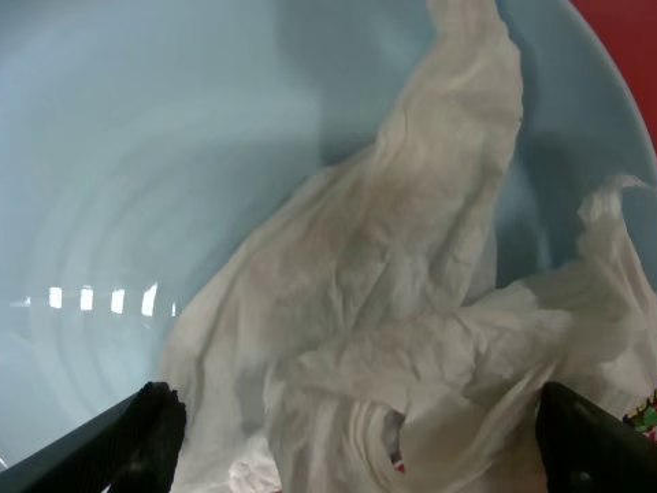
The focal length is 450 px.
Input: How far is point column 99, row 262 from me, looking through this camera?
Output: Somewhere near 109 millimetres.
Input: I want to know how far point column 637, row 137 is from the camera.
Output: Close to 99 millimetres.
Input: Camera distance of point column 370, row 467?
Output: I'd say 90 millimetres.
Input: What's the camera's distance to point column 537, row 112?
Output: Estimated at 101 millimetres.
Input: Along the viewing direction, how far away is point column 524, row 32?
Output: Depth: 95 millimetres.
